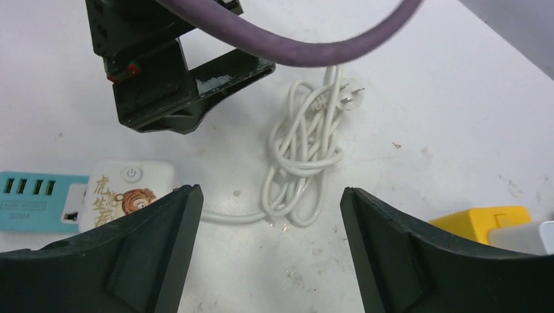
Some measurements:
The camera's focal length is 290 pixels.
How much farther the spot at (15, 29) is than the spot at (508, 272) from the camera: 10.9 inches.
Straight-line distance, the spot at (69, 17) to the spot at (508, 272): 17.4 inches.
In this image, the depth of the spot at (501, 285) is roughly 1.9 inches.
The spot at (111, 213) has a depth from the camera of 7.6 inches.
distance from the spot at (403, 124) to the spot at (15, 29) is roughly 18.1 inches
